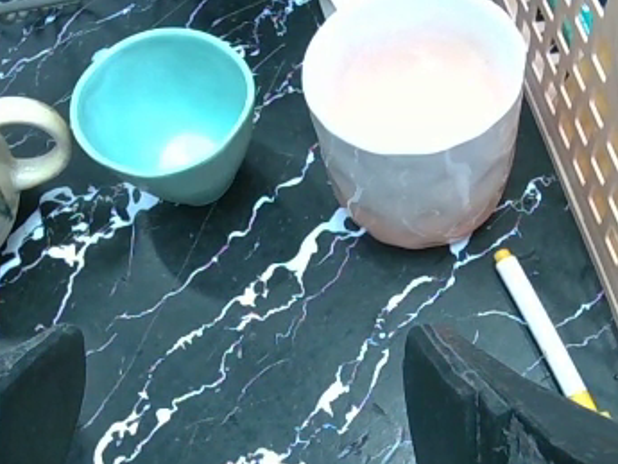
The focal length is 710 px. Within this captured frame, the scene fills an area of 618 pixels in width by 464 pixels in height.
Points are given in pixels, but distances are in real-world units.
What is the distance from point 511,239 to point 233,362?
14.3 cm

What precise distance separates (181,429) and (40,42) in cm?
28.7

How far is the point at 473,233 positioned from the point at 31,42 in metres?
0.318

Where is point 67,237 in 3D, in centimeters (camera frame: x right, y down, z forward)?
(-13.3, 0.3, 38.3)

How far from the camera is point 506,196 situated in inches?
13.67

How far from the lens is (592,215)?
31.7 centimetres

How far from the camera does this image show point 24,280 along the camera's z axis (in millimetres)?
374

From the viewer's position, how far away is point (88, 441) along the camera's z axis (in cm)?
32.4

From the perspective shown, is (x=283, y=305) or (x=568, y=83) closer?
(x=568, y=83)

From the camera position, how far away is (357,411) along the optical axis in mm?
309

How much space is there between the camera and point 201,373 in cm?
33.1

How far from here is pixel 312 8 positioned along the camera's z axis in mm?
432

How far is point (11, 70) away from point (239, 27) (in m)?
0.154

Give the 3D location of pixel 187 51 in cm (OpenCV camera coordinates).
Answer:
(-6.2, -9.2, 36.1)

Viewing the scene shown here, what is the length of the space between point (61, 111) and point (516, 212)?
273 millimetres

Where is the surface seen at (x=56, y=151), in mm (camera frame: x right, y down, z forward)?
(-130, -41, 357)

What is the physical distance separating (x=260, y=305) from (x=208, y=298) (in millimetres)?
27

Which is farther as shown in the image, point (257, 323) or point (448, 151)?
point (257, 323)

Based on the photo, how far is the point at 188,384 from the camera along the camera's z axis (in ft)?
1.079

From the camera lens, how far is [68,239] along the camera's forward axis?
1.252 feet

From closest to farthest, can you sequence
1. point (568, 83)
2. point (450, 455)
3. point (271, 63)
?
1. point (450, 455)
2. point (568, 83)
3. point (271, 63)

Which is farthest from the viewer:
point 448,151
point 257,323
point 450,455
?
point 257,323

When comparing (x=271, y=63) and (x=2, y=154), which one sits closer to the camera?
(x=2, y=154)
